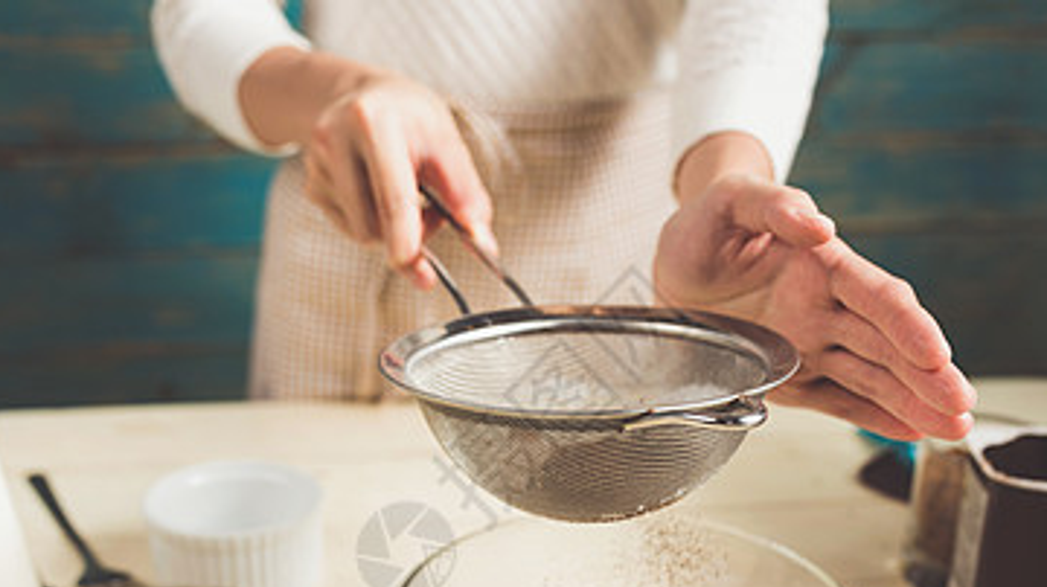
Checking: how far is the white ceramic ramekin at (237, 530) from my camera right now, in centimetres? 90.3
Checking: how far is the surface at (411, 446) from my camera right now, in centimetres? 107.5
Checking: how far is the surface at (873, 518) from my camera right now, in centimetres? 98.6
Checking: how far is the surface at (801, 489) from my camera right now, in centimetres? 102.0
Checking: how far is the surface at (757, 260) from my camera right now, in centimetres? 82.2
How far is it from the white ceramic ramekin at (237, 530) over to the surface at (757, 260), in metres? 0.309
